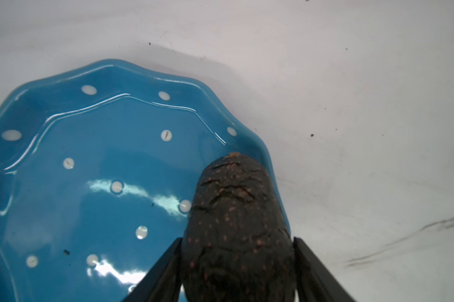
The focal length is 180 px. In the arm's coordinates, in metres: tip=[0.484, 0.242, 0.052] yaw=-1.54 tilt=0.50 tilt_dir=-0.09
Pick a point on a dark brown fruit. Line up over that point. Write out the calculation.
Dark brown fruit: at (238, 272)
Going straight down, the gripper lands at: (239, 251)
Offset right in the picture ≈ -0.003 m
Offset up in the picture ≈ 0.008 m, after correcting for the viewing angle (in raw pixels, the point is below the landing spot)
Picture right, in the arm's axes = (cos(yaw), sin(yaw)) = (cos(-1.54), sin(-1.54)) = (0.031, -1.000)
Picture up, in the arm's axes = (-sin(yaw), cos(yaw)) = (1.000, 0.031)
Move = offset right × picture right + offset up × picture up = -0.003 × (0.031, -1.000) + 0.008 × (1.000, 0.031) = (0.008, 0.003) m
Target = tip + move = (0.484, 0.242) + (0.008, 0.003) = (0.492, 0.245) m
Distance to move = √(0.008² + 0.003²) = 0.009 m
Already lined up (within 0.02 m)? 0.009 < 0.02, so yes
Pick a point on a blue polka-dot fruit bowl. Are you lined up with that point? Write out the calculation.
Blue polka-dot fruit bowl: at (108, 135)
Going straight down, the gripper lands at: (239, 251)
Offset right in the picture ≈ -0.080 m
Offset up in the picture ≈ 0.059 m
Picture right, in the arm's axes = (cos(yaw), sin(yaw)) = (cos(-1.54), sin(-1.54)) = (0.031, -1.000)
Picture up, in the arm's axes = (-sin(yaw), cos(yaw)) = (1.000, 0.031)
Move = offset right × picture right + offset up × picture up = -0.080 × (0.031, -1.000) + 0.059 × (1.000, 0.031) = (0.057, 0.082) m
Target = tip + move = (0.484, 0.242) + (0.057, 0.082) = (0.541, 0.324) m
Distance to move = √(0.057² + 0.082²) = 0.100 m
Lined up (within 0.02 m)? 0.100 ≥ 0.02, so no
